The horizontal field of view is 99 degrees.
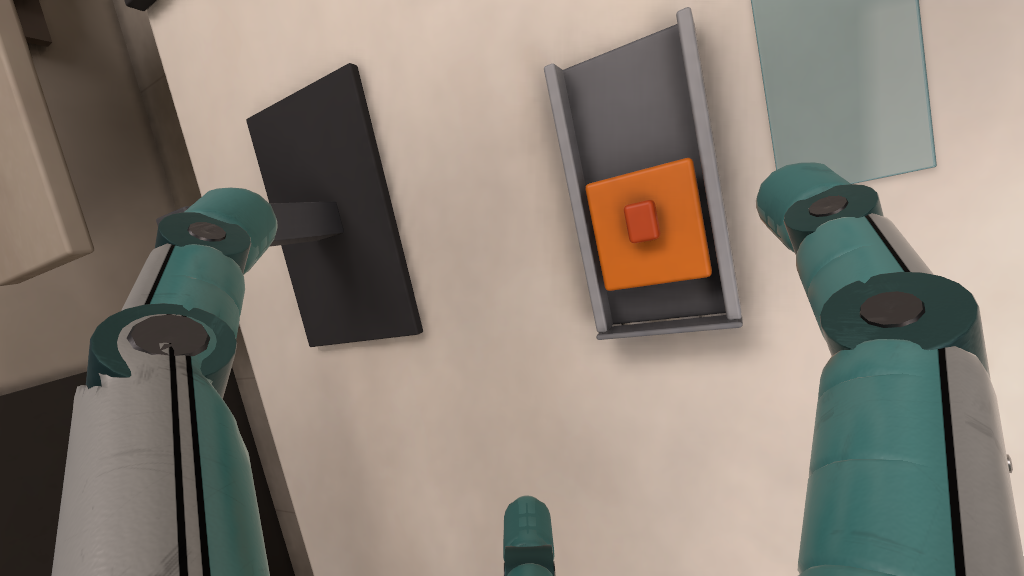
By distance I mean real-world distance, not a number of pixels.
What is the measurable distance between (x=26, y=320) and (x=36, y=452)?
0.408m

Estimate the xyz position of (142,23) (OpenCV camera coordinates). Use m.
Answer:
(-1.384, -0.991, 1.651)

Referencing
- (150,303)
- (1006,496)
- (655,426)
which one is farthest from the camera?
(655,426)

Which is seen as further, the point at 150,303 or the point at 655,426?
the point at 655,426

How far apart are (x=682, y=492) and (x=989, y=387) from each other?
312 millimetres

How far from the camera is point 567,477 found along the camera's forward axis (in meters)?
0.369

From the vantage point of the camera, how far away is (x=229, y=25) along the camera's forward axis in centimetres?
43.8

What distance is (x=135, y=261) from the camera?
165.1 cm

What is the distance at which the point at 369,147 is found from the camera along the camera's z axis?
379 millimetres

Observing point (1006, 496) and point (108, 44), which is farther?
point (108, 44)

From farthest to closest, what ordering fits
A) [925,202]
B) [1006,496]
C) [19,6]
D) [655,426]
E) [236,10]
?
[19,6] > [236,10] > [655,426] > [925,202] > [1006,496]

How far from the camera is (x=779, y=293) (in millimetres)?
273

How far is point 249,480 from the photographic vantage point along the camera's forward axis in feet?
0.202

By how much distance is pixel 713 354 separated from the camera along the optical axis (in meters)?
0.298

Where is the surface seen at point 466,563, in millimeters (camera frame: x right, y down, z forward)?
(-46, 276, 442)

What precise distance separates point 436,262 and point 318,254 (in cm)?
13.4

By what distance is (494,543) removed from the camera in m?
0.420

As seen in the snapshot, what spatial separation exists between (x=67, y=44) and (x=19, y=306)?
0.944 meters

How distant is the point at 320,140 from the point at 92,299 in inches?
67.46

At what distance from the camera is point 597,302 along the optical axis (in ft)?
0.982

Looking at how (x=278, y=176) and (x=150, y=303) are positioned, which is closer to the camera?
(x=150, y=303)

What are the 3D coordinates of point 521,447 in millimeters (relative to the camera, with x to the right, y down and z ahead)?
(8, 139, 383)

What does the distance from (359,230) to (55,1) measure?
2.098 meters
